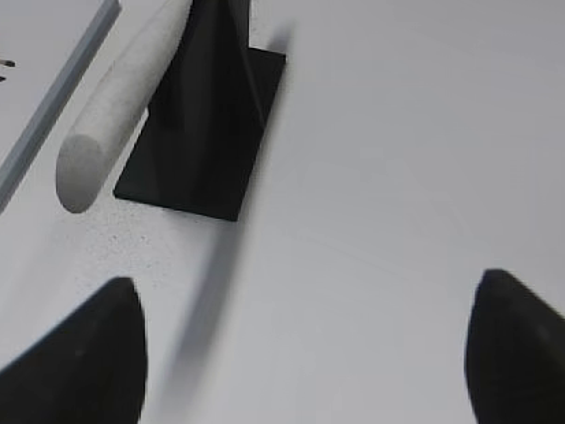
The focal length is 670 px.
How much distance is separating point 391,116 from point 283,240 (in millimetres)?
134

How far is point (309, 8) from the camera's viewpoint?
0.543 m

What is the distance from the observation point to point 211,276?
0.392m

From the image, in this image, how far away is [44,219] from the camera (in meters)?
0.408

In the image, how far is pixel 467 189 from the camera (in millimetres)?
443

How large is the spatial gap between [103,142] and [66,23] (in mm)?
284

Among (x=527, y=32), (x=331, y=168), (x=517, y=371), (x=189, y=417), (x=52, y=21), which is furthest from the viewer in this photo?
(x=527, y=32)

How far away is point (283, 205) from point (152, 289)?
96mm

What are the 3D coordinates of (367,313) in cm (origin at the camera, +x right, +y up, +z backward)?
(4.9, -5.8, -38.4)

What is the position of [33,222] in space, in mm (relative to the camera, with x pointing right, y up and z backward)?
(-146, -6, -406)

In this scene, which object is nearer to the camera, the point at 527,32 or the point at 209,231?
the point at 209,231

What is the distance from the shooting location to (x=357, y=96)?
1.600 ft

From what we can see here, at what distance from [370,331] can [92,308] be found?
288mm

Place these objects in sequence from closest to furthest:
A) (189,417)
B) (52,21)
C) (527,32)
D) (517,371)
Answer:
(517,371), (189,417), (52,21), (527,32)

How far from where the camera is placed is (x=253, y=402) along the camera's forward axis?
351 mm

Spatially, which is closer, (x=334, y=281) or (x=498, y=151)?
(x=334, y=281)

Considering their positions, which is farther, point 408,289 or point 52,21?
point 52,21

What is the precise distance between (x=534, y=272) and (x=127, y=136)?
10.40 inches

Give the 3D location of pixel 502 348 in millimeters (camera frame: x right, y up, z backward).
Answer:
(34, -21, -103)

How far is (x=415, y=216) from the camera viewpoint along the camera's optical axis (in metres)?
0.426

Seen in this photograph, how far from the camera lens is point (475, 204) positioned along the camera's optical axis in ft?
1.429

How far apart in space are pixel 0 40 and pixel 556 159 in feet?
1.315

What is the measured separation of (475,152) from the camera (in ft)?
1.519
